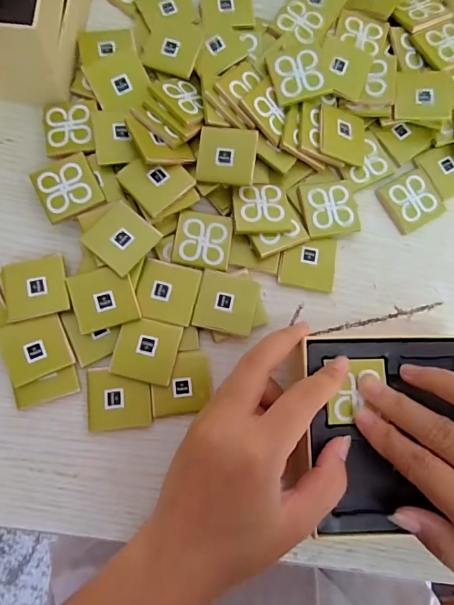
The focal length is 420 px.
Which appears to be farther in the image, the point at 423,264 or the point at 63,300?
the point at 423,264

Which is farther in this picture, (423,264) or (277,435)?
(423,264)

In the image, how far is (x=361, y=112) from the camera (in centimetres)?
29.1

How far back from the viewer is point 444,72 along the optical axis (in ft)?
0.956

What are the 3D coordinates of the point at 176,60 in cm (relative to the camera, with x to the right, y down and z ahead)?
(-3.4, -16.1, 28.1)

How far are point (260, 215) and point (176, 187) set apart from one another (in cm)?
5.5

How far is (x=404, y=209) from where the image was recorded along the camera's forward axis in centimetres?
28.6

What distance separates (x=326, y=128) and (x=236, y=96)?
62mm

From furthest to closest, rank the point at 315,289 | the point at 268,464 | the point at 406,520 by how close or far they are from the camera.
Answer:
1. the point at 315,289
2. the point at 406,520
3. the point at 268,464

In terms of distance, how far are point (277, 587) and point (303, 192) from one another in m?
0.339

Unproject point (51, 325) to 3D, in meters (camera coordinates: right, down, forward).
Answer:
(-0.103, 0.013, 0.251)

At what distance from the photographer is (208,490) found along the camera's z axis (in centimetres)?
20.0

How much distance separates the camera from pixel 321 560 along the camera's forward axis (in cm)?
24.9

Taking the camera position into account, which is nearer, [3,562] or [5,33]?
[5,33]

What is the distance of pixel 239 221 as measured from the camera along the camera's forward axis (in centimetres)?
26.6

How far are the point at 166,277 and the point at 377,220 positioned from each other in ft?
0.480

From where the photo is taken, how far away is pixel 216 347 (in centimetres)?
26.3

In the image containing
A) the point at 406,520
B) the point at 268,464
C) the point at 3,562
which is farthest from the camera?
the point at 3,562

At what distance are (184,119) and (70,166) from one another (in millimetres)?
76

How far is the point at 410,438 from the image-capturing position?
0.218 metres

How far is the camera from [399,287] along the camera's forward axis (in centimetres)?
28.3

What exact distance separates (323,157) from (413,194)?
6.8 centimetres

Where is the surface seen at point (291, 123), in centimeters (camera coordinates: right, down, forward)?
(4.2, -11.7, 27.7)
